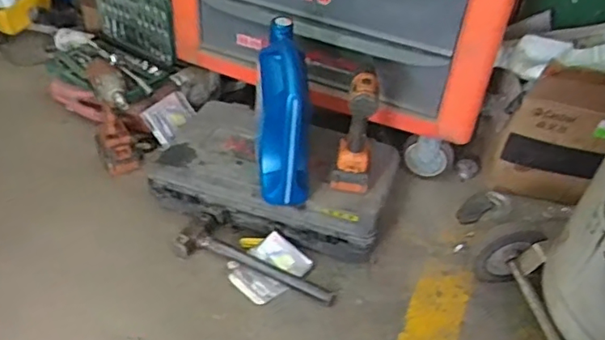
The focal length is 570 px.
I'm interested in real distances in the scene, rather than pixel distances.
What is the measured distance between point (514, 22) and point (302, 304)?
2.659 ft

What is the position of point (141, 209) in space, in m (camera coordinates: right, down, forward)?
(-0.345, 0.084, 1.217)

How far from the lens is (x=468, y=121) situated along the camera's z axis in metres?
1.207

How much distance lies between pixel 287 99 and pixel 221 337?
0.440m

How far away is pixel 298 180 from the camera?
1114mm

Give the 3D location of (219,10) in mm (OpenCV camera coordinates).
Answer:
(-198, -379, 1359)

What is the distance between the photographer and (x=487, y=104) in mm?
1265

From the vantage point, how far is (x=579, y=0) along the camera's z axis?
48.95 inches

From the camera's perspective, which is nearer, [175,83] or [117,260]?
[117,260]

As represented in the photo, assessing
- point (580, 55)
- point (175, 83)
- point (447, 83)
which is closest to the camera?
point (580, 55)

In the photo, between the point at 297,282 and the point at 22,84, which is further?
the point at 22,84

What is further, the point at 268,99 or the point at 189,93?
the point at 189,93

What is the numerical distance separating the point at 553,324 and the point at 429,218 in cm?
40.7

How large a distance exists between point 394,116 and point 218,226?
1.550 feet

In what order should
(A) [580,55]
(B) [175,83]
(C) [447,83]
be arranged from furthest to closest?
(B) [175,83], (C) [447,83], (A) [580,55]

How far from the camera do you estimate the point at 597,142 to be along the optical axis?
1.087 m

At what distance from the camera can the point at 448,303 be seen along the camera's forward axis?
1.076 metres

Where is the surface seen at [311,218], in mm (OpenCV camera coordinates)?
(19, 97, 1141)

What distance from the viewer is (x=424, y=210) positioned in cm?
132.7

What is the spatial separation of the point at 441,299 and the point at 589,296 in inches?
11.99

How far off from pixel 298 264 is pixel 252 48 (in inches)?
20.23

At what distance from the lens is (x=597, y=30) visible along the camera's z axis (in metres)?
1.236

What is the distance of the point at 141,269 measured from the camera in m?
1.120
